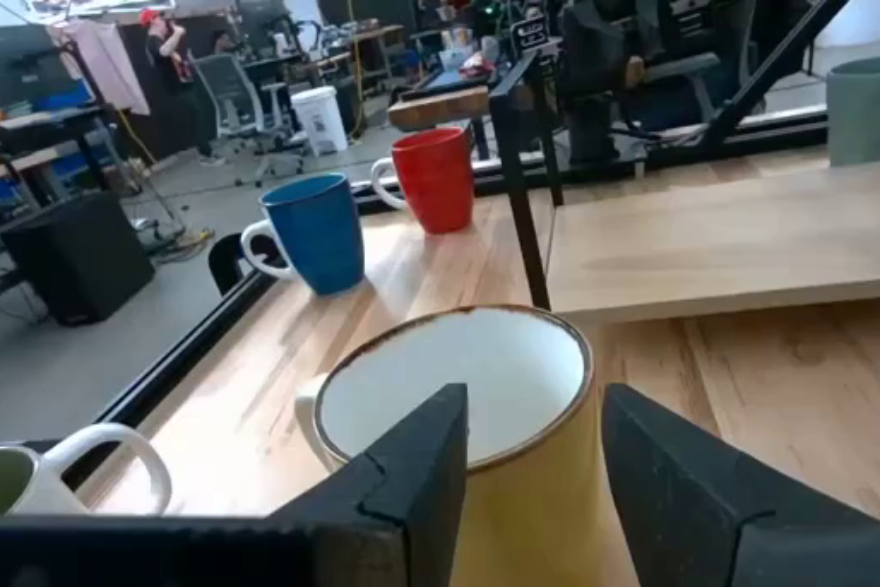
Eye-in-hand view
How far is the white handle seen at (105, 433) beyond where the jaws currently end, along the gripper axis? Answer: 13.9 cm
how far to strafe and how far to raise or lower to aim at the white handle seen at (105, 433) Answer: left by 20.3 cm and down by 9.5 cm
